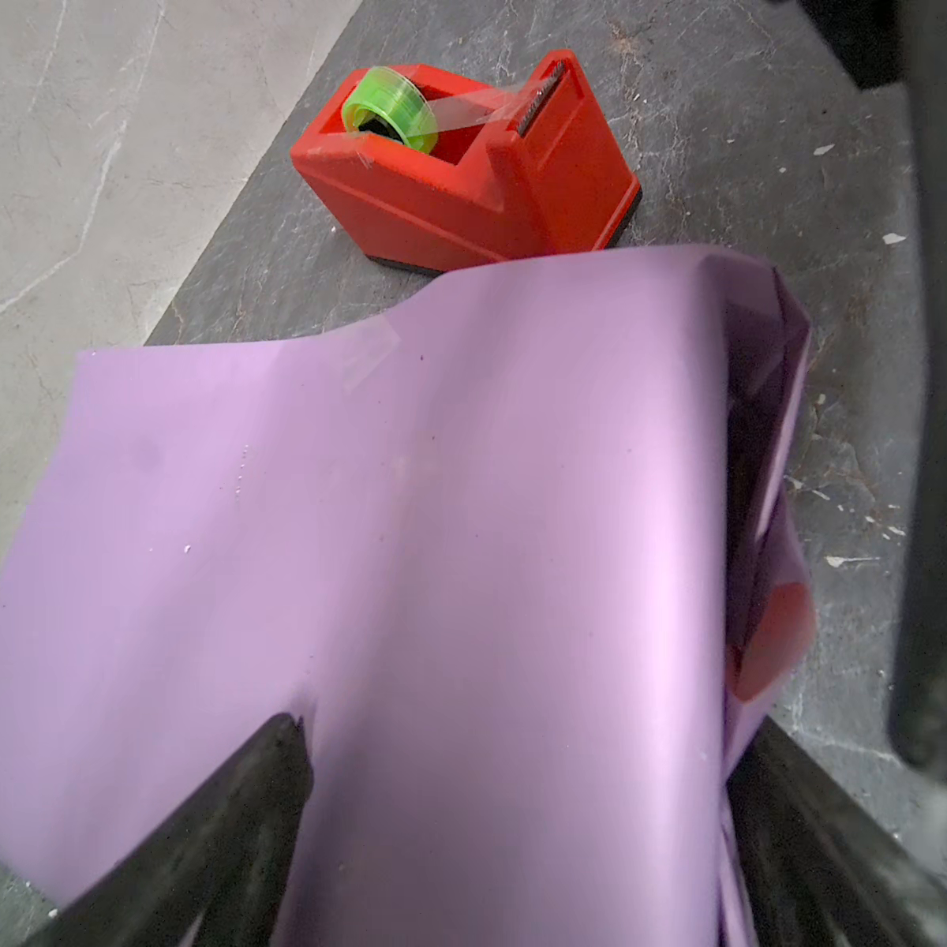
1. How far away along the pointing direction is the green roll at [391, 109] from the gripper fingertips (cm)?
About 19.5cm, forward only.
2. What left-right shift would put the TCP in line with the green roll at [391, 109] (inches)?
Approximately 1.9in left.
